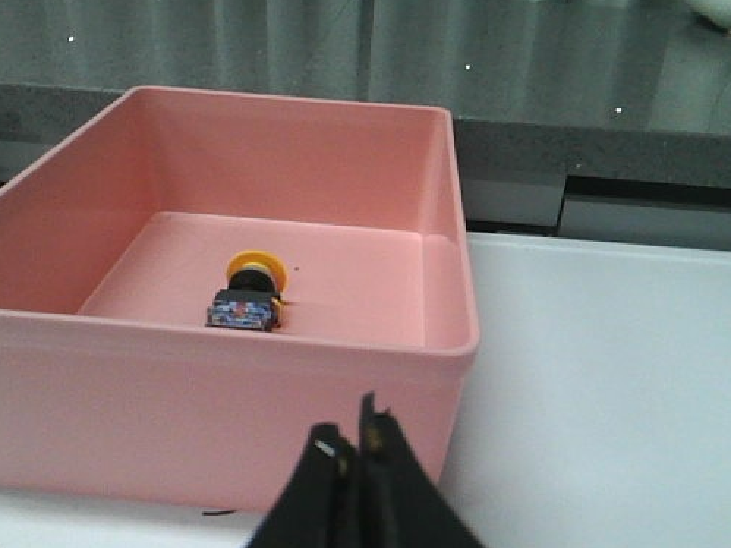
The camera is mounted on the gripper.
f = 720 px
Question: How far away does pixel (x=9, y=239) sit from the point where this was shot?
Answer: 37.7 centimetres

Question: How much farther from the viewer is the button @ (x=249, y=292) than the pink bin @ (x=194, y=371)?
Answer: 14.6 centimetres

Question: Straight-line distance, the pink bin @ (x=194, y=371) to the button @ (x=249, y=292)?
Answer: 14.9 centimetres

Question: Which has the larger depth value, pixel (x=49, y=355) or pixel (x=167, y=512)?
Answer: pixel (x=167, y=512)

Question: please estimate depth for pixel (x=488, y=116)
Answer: 56.5 centimetres

